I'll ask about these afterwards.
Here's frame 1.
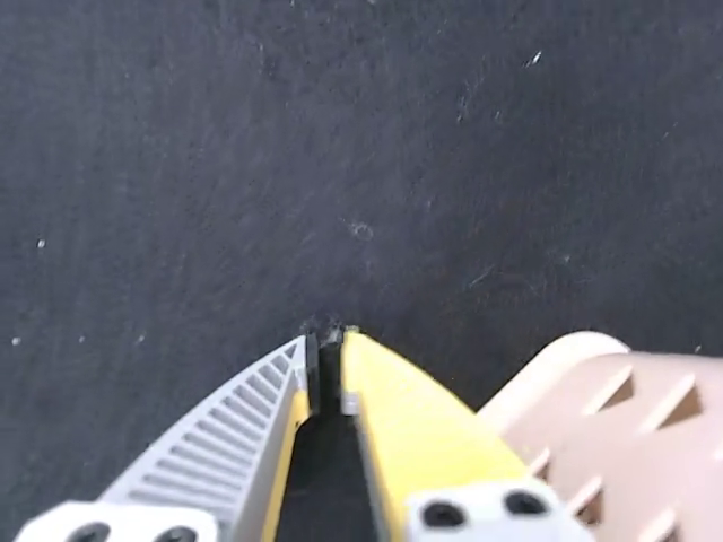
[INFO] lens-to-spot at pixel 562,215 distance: 5.3 inches
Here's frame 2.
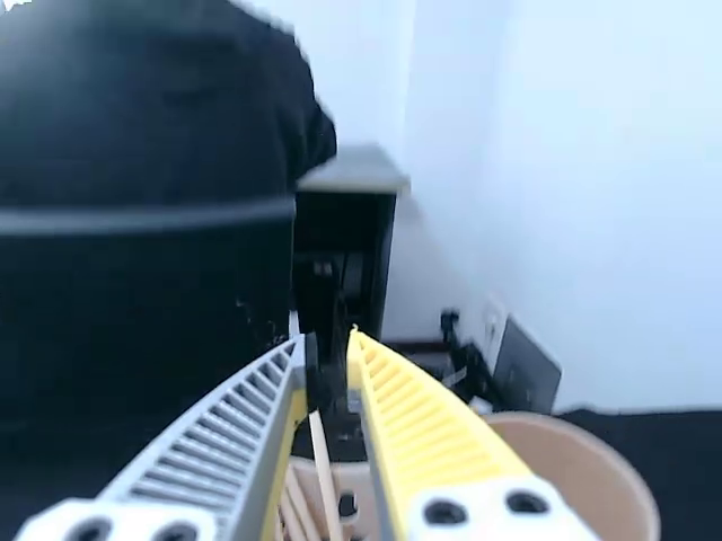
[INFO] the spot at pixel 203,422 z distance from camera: 3.7 inches
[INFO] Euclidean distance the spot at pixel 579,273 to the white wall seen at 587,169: 8.6 inches
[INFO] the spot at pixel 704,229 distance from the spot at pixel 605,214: 9.0 inches
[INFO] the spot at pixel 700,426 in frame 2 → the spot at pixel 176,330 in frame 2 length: 21.0 inches
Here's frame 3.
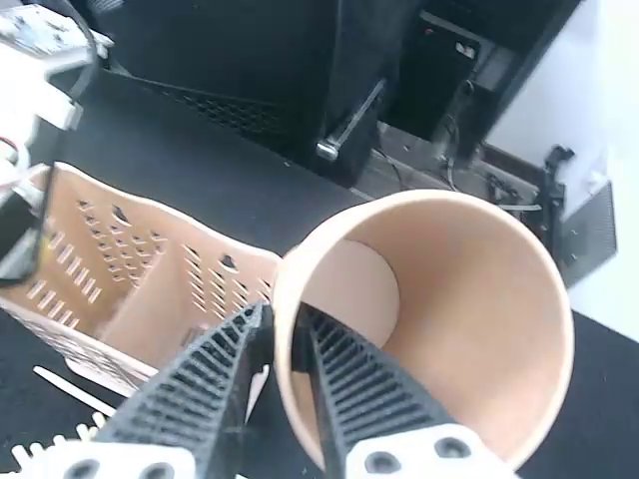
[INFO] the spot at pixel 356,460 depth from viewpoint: 2.9 inches
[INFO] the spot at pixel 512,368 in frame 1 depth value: 5.2 inches
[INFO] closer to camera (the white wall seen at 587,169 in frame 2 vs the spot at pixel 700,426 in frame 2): The spot at pixel 700,426 in frame 2
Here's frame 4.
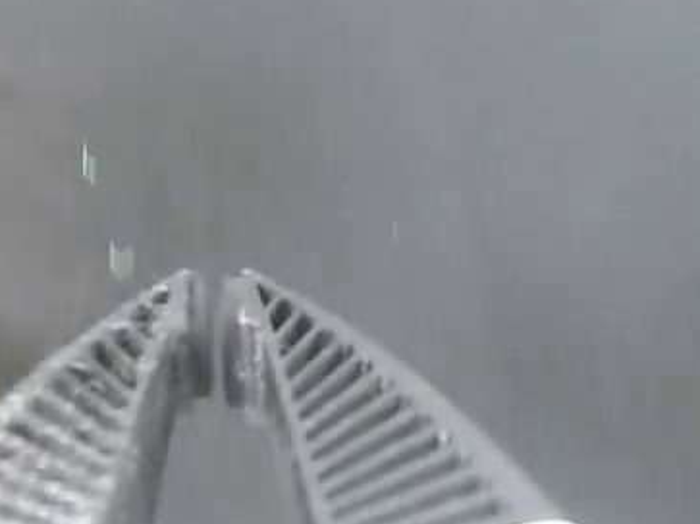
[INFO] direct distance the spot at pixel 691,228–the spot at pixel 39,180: 7.9 inches
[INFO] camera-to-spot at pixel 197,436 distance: 9.1 inches
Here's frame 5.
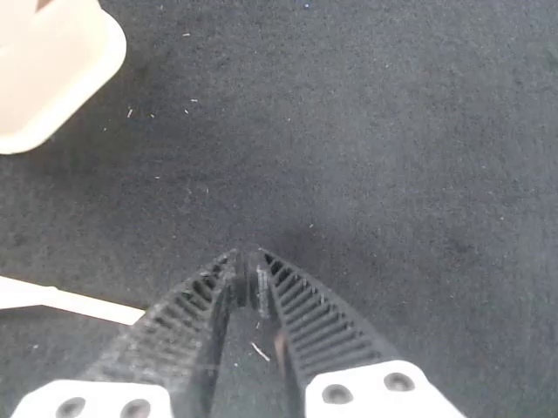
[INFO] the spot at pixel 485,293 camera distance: 6.2 inches
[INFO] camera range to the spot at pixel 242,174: 6.1 inches
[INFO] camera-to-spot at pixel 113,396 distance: 2.8 inches
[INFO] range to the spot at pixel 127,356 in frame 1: 4.6 inches
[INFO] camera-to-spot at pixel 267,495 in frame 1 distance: 3.5 inches
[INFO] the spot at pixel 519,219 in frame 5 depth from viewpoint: 6.5 inches
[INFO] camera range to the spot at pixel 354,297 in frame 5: 6.0 inches
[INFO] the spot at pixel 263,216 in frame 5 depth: 6.1 inches
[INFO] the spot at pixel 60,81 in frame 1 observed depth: 4.5 inches
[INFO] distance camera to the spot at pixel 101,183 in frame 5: 5.9 inches
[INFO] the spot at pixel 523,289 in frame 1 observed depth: 5.2 inches
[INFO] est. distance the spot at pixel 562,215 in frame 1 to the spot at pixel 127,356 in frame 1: 4.4 inches
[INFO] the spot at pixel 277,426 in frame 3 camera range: 13.2 inches
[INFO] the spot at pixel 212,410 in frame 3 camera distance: 3.4 inches
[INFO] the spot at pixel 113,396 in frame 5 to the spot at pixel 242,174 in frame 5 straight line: 3.8 inches
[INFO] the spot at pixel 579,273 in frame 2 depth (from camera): 43.4 inches
